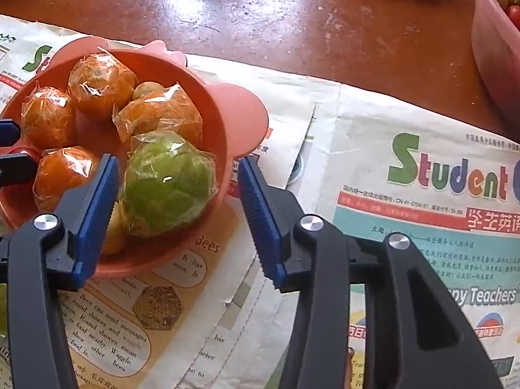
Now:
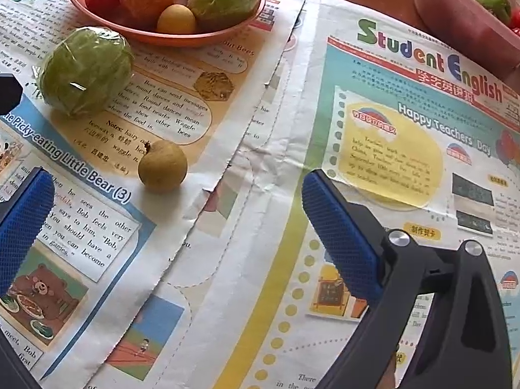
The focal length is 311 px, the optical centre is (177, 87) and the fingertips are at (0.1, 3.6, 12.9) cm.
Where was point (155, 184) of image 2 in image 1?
out of view
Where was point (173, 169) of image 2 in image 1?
out of view
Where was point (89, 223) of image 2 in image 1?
out of view
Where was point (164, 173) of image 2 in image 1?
out of view
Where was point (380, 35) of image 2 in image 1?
[423, 159]
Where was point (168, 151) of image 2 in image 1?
out of view
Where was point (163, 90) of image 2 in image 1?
[100, 309]
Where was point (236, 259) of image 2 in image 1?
out of view
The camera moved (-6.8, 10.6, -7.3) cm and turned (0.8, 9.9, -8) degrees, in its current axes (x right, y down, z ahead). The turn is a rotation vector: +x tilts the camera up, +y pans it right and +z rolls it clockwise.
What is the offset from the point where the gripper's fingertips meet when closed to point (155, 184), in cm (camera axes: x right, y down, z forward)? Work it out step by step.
Match in image 1: out of view, so can't triangulate
Depth ≈ 13.4 cm
Right of the camera = (x - centre x) * depth / focal length = (155 - 177) * 13.4 / 311 = -0.9 cm
Down from the camera = (y - centre y) * depth / focal length = (184 - 87) * 13.4 / 311 = 4.2 cm
From the fingertips = (right, down, depth) - fingertips = (-0.9, 4.2, 13.4) - (0.1, 3.6, 12.9) = (-1.0, 0.6, 0.5) cm
Between the fingers? yes
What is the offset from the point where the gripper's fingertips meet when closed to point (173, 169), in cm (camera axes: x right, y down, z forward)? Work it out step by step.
Match in image 1: out of view, so can't triangulate
Depth ≈ 13.4 cm
Right of the camera = (x - centre x) * depth / focal length = (173 - 177) * 13.4 / 311 = -0.2 cm
Down from the camera = (y - centre y) * depth / focal length = (169 - 87) * 13.4 / 311 = 3.5 cm
From the fingertips = (right, down, depth) - fingertips = (-0.2, 3.5, 13.4) - (0.1, 3.6, 12.9) = (-0.3, -0.1, 0.5) cm
Between the fingers? yes
